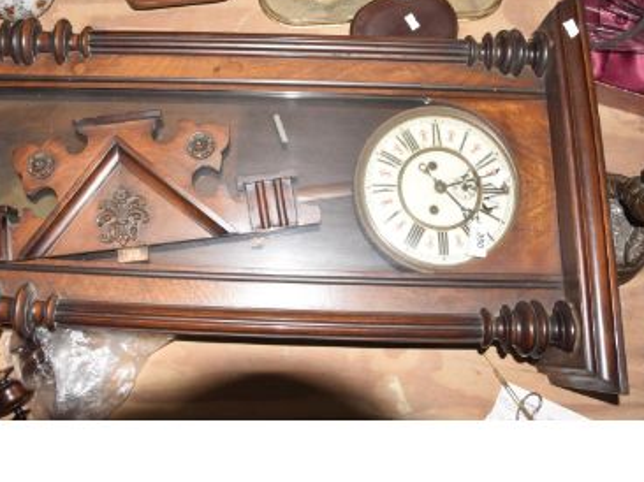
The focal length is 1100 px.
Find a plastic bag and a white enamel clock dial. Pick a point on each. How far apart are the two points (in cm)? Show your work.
Plastic bag: at (83, 370), depth ≈ 127.8 cm
White enamel clock dial: at (435, 187), depth ≈ 117.4 cm
Offset across the image ≈ 44.7 cm
Depth offset = 127.8 - 117.4 = 10.4 cm
Distance = √(offset across the image² + depth offset²) = √(44.7² + 10.4²) = 45.9 cm
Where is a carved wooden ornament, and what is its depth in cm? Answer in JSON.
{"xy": [143, 189], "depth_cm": 118.5}
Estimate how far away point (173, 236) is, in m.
1.168
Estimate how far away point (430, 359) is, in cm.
131.3
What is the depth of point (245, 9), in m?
1.429
